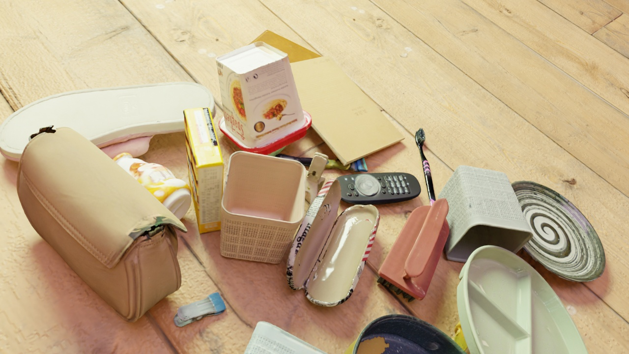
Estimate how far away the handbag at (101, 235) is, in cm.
47.4
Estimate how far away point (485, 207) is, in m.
0.59
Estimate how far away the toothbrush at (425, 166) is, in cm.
71.7
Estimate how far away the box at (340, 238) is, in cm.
56.1
